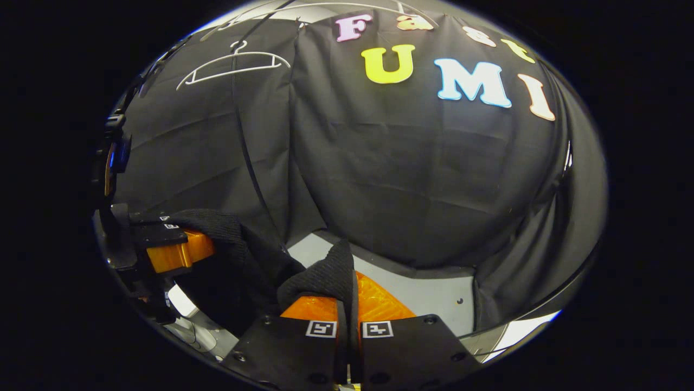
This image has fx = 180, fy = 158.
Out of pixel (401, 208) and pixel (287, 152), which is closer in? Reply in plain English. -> Pixel (401, 208) is closer to the camera.
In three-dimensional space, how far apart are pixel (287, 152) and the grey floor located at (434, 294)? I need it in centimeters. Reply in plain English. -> Looks like 124.7 centimeters.
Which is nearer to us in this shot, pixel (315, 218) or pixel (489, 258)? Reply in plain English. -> It looks like pixel (489, 258) is nearer.
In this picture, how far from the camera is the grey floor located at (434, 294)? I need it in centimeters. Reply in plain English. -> That's 70.2 centimeters.
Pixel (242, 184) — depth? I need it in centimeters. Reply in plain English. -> Around 81.6 centimeters.
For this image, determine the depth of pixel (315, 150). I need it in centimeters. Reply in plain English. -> 95.9 centimeters or so.
